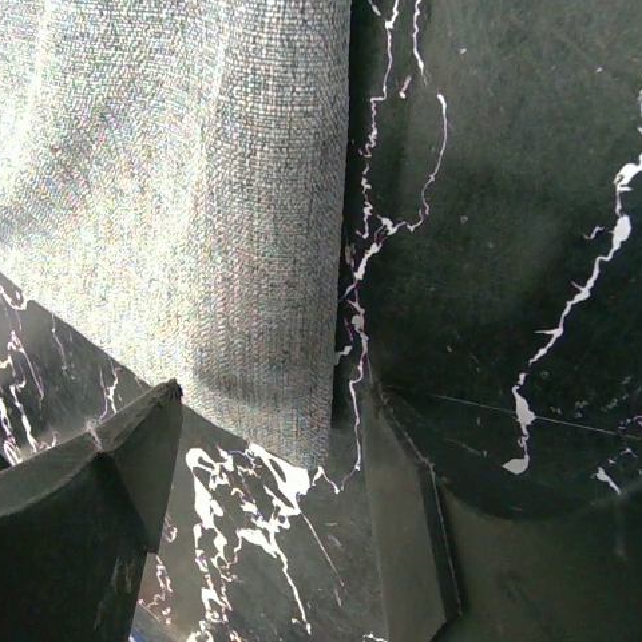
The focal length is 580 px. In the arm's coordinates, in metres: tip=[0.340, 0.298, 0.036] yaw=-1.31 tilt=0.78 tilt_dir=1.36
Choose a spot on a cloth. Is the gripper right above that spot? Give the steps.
Cloth: at (110, 146)
Going straight down, the gripper lands at: (281, 385)
Error right in the image ≈ -0.062 m
Error up in the image ≈ 0.052 m
Image right, in the arm's axes = (cos(yaw), sin(yaw)) = (cos(-1.31), sin(-1.31)) = (0.258, -0.966)
Image up, in the arm's axes = (-sin(yaw), cos(yaw)) = (0.966, 0.258)
Move = error right × image right + error up × image up = -0.062 × (0.258, -0.966) + 0.052 × (0.966, 0.258) = (0.034, 0.073) m
Target = tip + move = (0.340, 0.298) + (0.034, 0.073) = (0.374, 0.371) m
Distance to move = √(0.034² + 0.073²) = 0.081 m
Lined up (within 0.02 m)? 0.081 ≥ 0.02, so no
